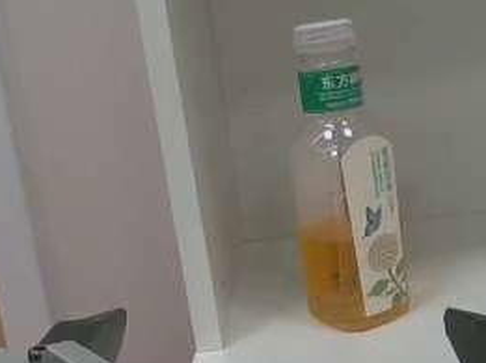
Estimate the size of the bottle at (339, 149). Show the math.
True size ≈ 20.1 cm
Edges: (323, 23), (362, 328)
Size in the image = √((362 − 323)² + (328 − 23)²) = 307 px
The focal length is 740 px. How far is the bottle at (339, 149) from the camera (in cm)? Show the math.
Distance from the camera = focal length × true size ÷ size in the image = 740 × 20.1 ÷ 307 = 48.4 cm
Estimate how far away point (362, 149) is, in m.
0.467
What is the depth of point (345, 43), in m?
0.467
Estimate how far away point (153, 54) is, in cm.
45.4
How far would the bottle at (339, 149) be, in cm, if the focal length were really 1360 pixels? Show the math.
Distance from the camera = focal length × true size ÷ size in the image = 1360 × 20.1 ÷ 307 = 89.0 cm
